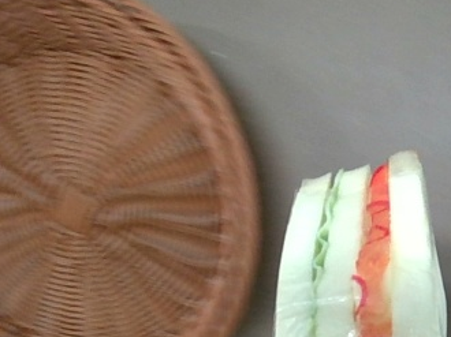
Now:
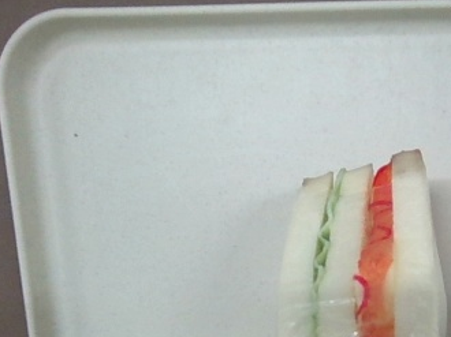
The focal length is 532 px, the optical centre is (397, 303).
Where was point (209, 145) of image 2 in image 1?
out of view
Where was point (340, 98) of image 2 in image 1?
out of view
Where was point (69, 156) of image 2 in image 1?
out of view
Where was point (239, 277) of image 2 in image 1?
out of view
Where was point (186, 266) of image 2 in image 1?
out of view
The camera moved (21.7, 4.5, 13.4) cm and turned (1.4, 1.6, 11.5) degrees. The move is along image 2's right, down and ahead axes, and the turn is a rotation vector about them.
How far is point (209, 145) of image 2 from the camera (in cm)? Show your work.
In image 1: out of view, so can't triangulate
Estimated depth ≈ 23.2 cm
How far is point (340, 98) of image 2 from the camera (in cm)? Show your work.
In image 1: out of view, so can't triangulate
Estimated depth ≈ 22.7 cm
